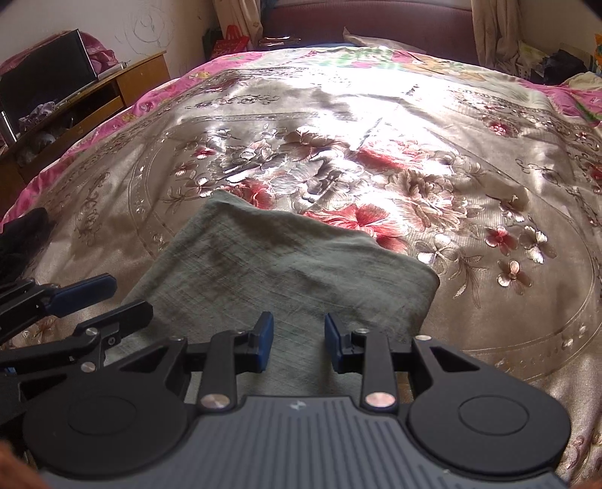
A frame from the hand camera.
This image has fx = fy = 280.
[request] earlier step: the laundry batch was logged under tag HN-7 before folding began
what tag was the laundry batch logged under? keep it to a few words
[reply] tag HN-7
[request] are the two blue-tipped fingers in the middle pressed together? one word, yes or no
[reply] no
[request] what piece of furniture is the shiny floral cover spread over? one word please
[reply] bed
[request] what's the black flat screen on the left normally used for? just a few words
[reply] watching videos or shows
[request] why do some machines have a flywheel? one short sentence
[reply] a flywheel stores rotational energy and helps keep the speed steady.
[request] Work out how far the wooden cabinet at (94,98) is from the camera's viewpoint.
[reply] about 99.8 centimeters
